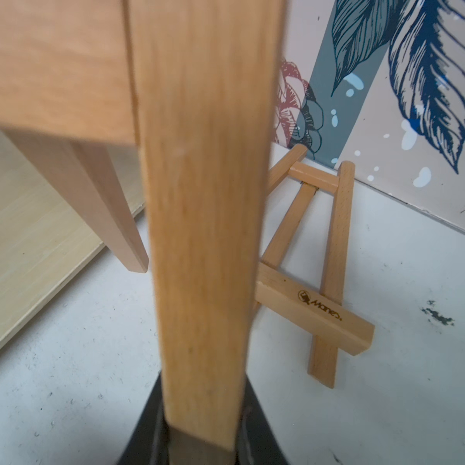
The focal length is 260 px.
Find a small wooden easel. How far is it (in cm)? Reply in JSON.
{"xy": [314, 309], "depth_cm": 21.6}
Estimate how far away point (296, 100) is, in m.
0.431
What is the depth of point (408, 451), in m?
0.200
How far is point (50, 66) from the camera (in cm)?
4.2
